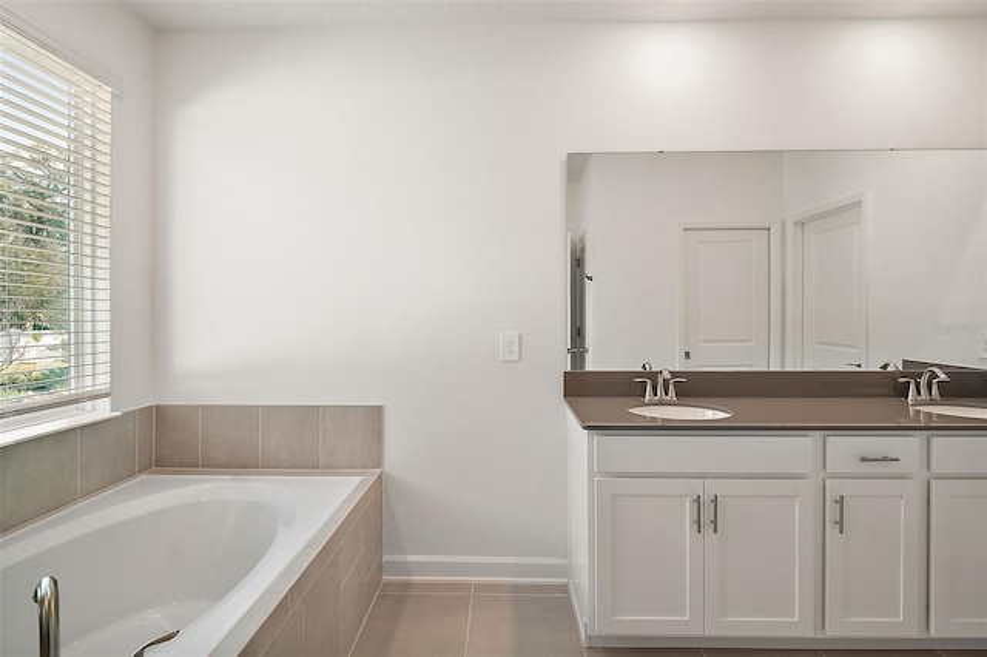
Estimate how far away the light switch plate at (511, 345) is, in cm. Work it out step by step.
Edges: (509, 331), (509, 362)
True size ≈ 13.6 cm
Size in the image = 362 - 331 = 31 px
Focal length ≈ 540 px
Depth = focal length × true size / size in the image = 540 × 13.6 / 31 = 236.9 cm
